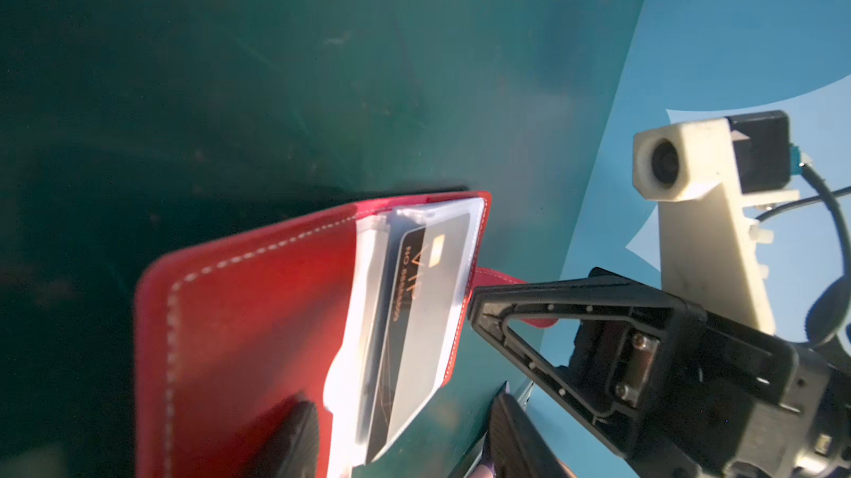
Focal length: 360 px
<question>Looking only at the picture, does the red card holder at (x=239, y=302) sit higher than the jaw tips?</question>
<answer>yes</answer>
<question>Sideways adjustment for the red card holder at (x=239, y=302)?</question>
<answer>3.3 cm to the left</answer>
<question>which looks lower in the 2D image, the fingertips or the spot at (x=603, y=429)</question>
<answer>the spot at (x=603, y=429)</answer>
